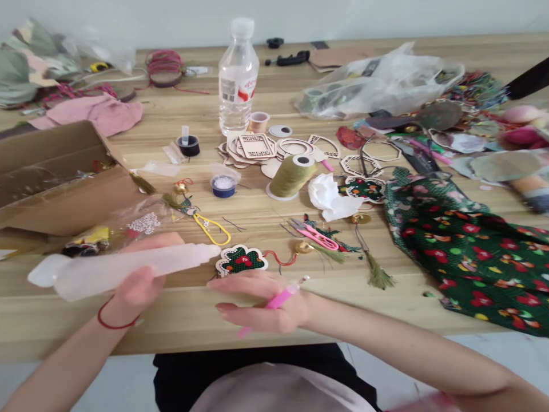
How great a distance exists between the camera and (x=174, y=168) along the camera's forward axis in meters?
0.345

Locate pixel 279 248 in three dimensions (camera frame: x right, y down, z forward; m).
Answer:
(0.006, 0.095, 0.317)

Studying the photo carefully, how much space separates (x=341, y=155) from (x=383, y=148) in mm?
104

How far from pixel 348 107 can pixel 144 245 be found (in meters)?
0.609

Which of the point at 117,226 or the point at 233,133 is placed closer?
the point at 117,226

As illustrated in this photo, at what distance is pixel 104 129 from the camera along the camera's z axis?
0.331 m

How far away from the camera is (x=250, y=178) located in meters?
0.376

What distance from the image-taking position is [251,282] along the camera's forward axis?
147 mm

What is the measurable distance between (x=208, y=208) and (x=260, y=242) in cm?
12.5

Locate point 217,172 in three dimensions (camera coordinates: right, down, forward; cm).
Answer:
(-9.4, -7.5, 28.8)

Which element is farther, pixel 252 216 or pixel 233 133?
pixel 233 133

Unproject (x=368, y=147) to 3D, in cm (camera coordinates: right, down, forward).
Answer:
(20.5, -17.8, 49.1)

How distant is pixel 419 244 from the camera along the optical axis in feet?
1.191

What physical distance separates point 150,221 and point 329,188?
336 mm

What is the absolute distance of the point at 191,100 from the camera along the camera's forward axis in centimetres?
47.1

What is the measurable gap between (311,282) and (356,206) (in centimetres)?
18.4

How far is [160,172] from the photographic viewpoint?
1.090 feet

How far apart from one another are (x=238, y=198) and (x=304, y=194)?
129mm

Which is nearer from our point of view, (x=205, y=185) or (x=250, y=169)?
(x=205, y=185)

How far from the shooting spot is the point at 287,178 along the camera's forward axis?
30.2cm

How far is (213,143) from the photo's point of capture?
409 mm
